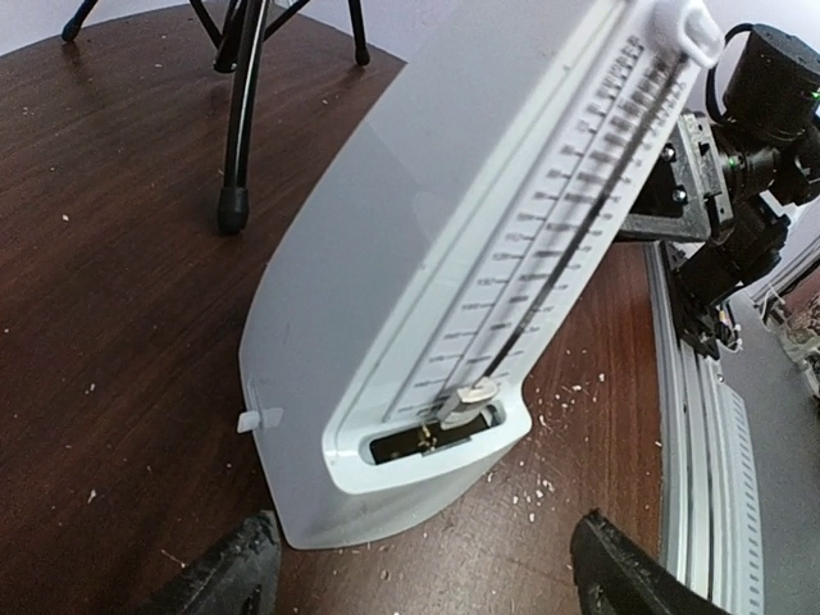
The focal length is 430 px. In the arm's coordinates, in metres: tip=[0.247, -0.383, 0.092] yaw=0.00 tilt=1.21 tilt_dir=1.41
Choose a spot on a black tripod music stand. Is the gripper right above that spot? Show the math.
Black tripod music stand: pixel (244, 32)
Spot straight below the gripper: (345, 577)
Gap right in the image ≈ -0.123 m
Gap up in the image ≈ 0.223 m
Image right, in the arm's axes = (cos(yaw), sin(yaw)) = (cos(0.00), sin(0.00)) = (1.000, 0.000)
Image up, in the arm's axes = (-sin(yaw), cos(yaw)) = (0.000, 1.000)
Move = gap right × image right + gap up × image up = -0.123 × (1.000, 0.000) + 0.223 × (0.000, 1.000) = (-0.123, 0.223) m
Goal = tip + move = (0.247, -0.383) + (-0.123, 0.223) = (0.124, -0.160) m
Length of the move = √((-0.123)² + 0.223²) = 0.255 m
Lined up (within 0.02 m)? 0.255 ≥ 0.02, so no
